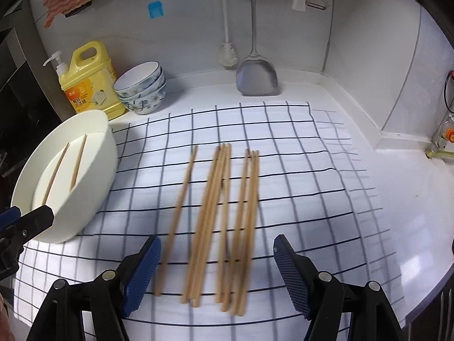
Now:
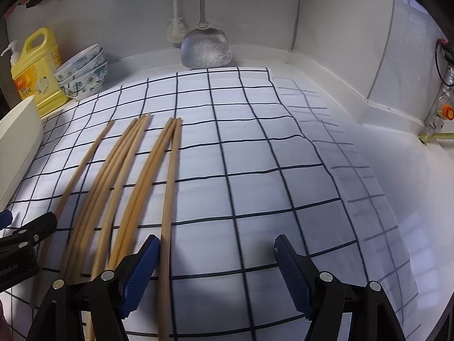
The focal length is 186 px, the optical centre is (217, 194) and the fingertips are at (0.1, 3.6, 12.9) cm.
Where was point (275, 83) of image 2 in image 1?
[314, 116]
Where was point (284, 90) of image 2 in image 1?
[321, 124]
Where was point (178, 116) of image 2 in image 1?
[251, 147]
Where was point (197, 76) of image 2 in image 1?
[255, 109]
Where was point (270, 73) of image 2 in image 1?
[310, 106]
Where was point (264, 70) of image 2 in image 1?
[306, 105]
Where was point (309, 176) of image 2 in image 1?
[334, 198]
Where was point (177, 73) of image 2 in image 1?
[240, 105]
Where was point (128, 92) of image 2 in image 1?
[200, 117]
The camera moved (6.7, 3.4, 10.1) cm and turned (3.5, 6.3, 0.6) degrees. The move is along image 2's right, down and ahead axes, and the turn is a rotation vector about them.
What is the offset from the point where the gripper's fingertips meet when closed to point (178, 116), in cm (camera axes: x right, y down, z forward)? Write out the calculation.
Same point in image 1: (251, 147)
Lens distortion: too large to triangulate
Depth ≈ 20.4 cm
Right of the camera ≈ -4.6 cm
Down from the camera ≈ -9.2 cm
From the fingertips = (right, down, depth) - fingertips = (-4.6, -9.2, 20.4) - (0.1, 3.6, 12.9) = (-4.7, -12.8, 7.5) cm
Between the fingers? no
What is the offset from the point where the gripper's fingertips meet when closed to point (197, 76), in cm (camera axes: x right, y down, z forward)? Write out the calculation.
Same point in image 1: (255, 109)
Lens distortion: too large to triangulate
Depth ≈ 23.8 cm
Right of the camera ≈ -3.0 cm
Down from the camera ≈ -17.6 cm
From the fingertips = (right, down, depth) - fingertips = (-3.0, -17.6, 23.8) - (0.1, 3.6, 12.9) = (-3.1, -21.2, 10.9) cm
Between the fingers? no
